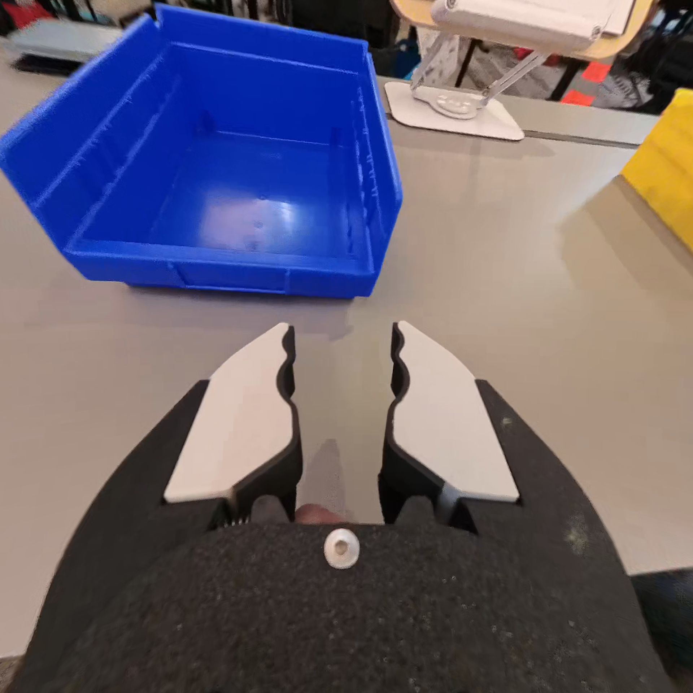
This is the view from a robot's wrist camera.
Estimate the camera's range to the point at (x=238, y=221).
28.8 centimeters
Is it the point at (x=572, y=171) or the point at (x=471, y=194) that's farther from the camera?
the point at (x=572, y=171)
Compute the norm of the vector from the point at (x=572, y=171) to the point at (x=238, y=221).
50.3 centimeters
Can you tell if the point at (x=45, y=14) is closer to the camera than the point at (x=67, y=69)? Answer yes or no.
no
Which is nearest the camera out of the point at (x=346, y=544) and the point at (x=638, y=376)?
the point at (x=346, y=544)
